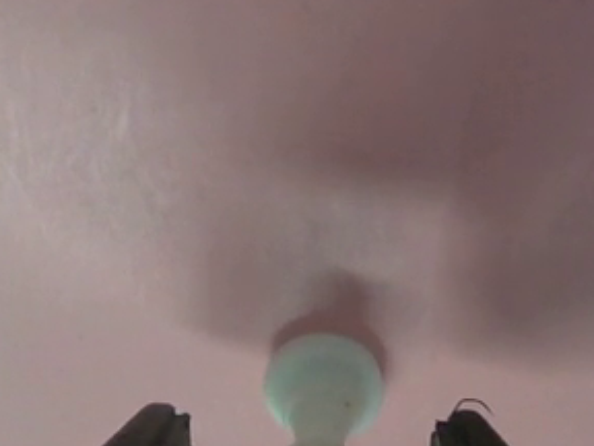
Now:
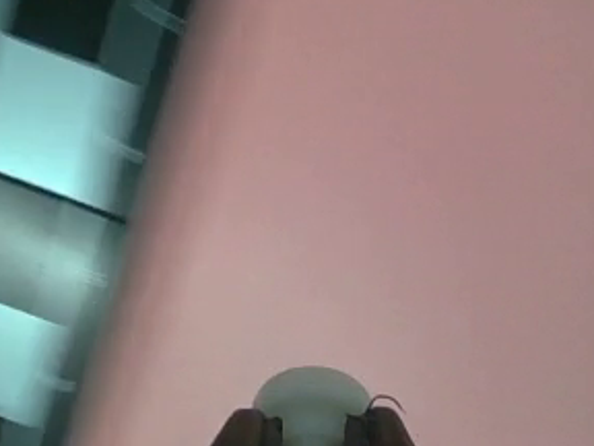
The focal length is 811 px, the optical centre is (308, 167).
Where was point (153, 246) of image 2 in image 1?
out of view
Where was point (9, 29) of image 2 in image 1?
out of view
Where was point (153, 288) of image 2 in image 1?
out of view
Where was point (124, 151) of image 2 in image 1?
out of view
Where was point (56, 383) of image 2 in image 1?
out of view
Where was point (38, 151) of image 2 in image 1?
out of view
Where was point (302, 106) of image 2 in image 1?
out of view
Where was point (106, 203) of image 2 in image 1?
out of view
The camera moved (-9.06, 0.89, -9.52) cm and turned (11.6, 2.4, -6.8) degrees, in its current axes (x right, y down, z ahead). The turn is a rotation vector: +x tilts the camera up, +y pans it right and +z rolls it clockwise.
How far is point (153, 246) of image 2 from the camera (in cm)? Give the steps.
Same point in image 1: out of view, so can't triangulate
Depth ≈ 19.5 cm
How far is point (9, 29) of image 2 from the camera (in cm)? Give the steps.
Same point in image 1: out of view, so can't triangulate
Depth ≈ 17.5 cm
